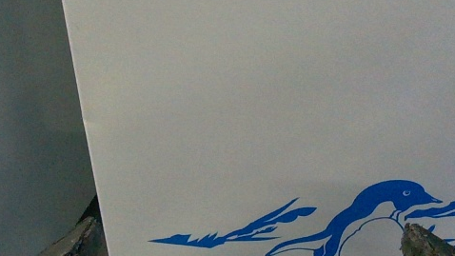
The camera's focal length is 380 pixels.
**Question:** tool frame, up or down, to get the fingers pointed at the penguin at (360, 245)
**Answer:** Move down.

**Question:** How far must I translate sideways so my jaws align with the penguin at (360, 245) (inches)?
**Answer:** Approximately 3 in to the right.

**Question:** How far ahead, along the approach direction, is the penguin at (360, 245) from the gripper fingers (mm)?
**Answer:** 103 mm in the pointing direction.

